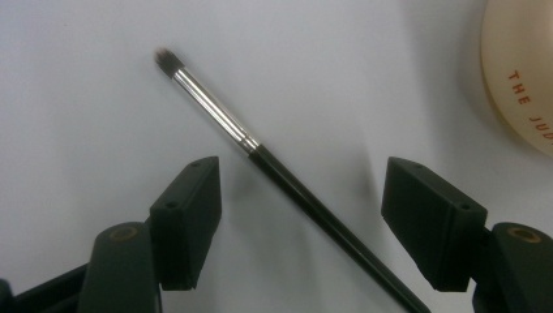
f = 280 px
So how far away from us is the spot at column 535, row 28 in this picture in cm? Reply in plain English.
About 8.9 cm.

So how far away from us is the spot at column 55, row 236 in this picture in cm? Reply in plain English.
About 11.3 cm.

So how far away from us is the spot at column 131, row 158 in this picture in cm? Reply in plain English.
About 11.3 cm.

